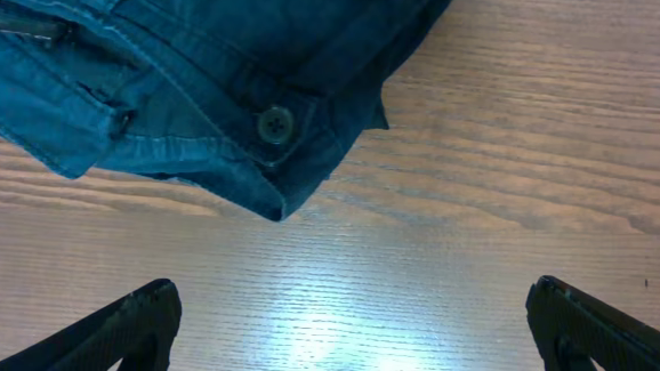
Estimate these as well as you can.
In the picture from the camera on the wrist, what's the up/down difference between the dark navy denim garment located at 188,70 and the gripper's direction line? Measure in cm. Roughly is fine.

Up 4 cm

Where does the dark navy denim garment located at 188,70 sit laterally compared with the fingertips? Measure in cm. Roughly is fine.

Left 7 cm

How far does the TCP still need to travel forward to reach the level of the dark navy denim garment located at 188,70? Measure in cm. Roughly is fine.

8 cm

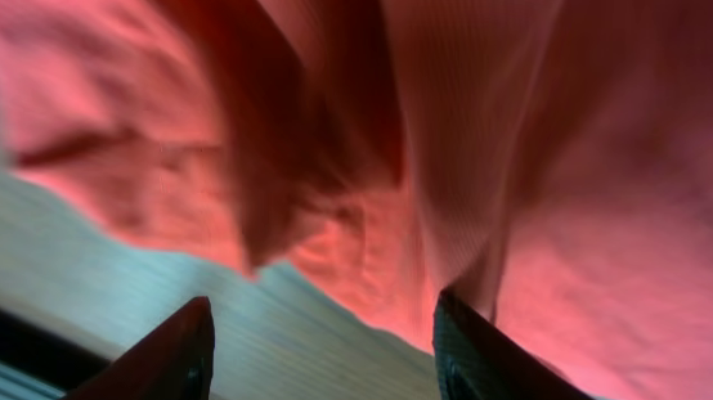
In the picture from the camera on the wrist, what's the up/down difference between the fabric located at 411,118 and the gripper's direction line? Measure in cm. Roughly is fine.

Up 4 cm

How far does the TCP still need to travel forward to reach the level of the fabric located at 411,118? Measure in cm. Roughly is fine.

4 cm

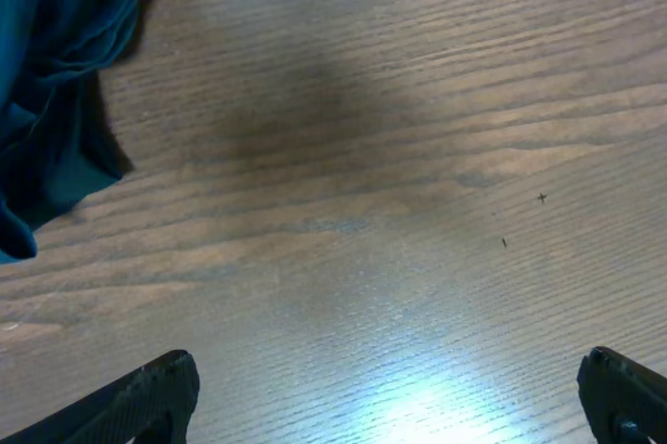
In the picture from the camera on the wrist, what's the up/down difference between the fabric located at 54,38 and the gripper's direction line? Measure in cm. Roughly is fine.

Up 7 cm

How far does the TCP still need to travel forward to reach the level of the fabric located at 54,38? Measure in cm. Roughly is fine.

13 cm

